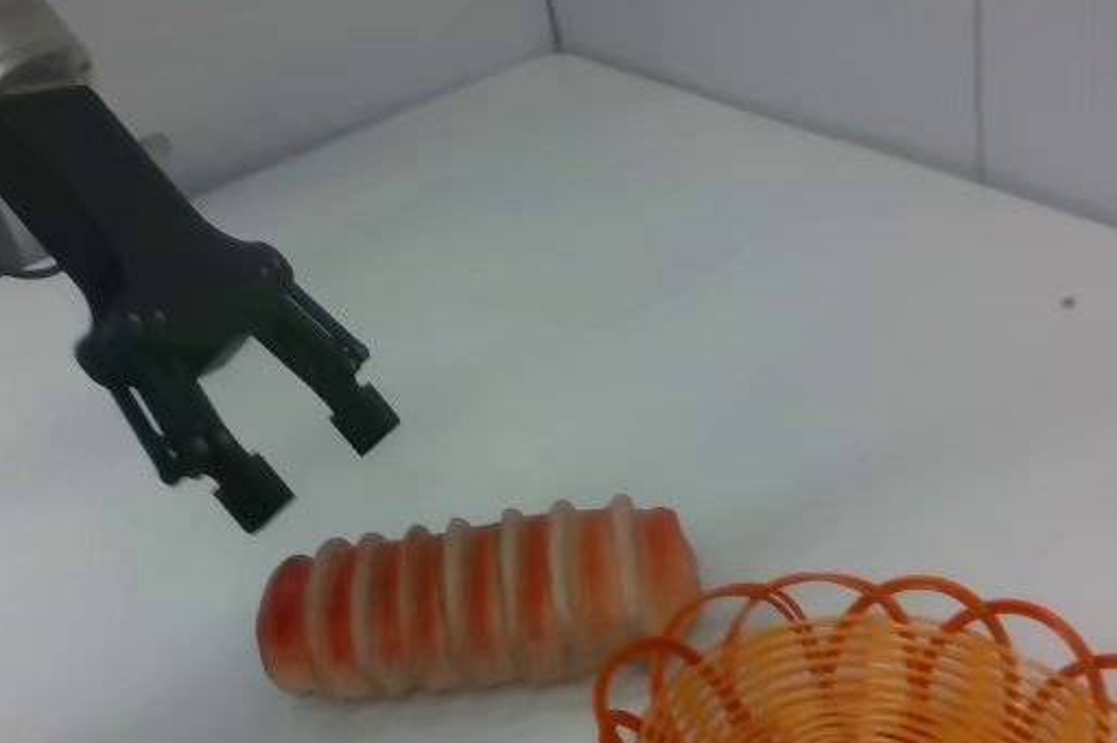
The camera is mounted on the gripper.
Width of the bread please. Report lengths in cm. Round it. 6 cm
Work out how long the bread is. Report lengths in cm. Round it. 16 cm
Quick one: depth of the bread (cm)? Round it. 45 cm
